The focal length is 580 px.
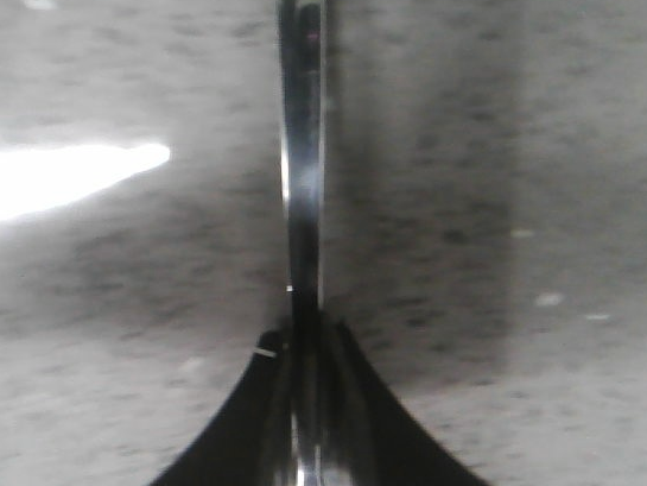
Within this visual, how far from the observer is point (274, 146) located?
0.358 ft

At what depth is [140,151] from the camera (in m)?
0.11

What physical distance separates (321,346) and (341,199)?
0.03 metres

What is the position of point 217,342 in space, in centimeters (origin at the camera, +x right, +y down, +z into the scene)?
(-2.2, 2.1, 12.4)

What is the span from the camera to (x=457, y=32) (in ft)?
0.35

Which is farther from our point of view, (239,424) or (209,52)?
(209,52)

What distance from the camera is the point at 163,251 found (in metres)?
0.11

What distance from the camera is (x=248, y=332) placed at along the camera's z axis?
4.87 inches

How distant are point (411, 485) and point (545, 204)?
0.243ft

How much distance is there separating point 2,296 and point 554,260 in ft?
0.37

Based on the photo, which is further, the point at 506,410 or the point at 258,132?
the point at 506,410

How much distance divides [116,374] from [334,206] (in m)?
0.06

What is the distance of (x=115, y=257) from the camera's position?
11.3cm

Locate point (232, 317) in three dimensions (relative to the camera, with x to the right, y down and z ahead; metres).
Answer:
(-0.019, 0.016, 0.122)

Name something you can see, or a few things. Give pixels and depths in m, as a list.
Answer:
- shiny metal handle (302,134): 0.109 m
- thin silver handle (302,158): 0.110 m

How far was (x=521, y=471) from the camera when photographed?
149 millimetres

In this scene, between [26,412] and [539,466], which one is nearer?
[26,412]

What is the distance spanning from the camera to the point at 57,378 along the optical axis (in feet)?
0.40
